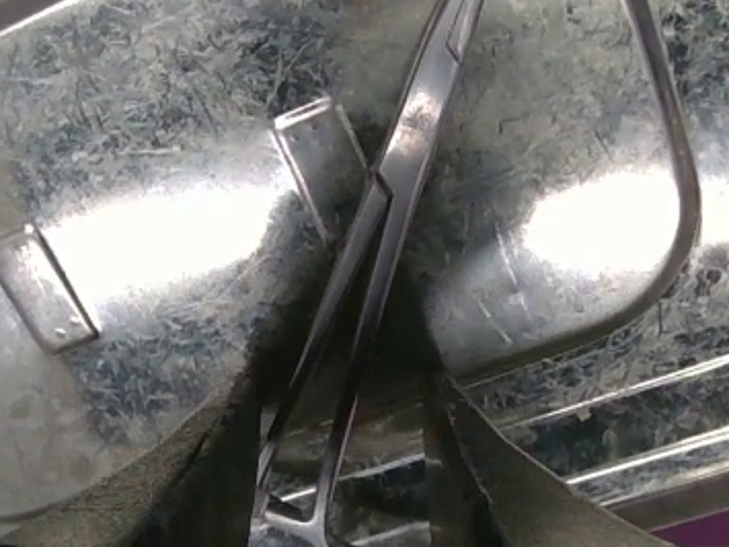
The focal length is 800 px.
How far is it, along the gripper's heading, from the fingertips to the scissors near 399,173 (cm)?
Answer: 2.0 cm
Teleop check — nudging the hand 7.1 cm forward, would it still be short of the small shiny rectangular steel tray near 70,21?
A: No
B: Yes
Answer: A
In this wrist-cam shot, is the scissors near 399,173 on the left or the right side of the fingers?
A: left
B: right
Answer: B
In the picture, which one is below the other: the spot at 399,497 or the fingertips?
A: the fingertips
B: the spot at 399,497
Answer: B
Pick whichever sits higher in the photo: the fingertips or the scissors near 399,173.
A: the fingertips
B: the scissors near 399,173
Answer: B
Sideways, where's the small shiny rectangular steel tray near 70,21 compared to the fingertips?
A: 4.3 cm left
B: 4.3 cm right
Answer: A
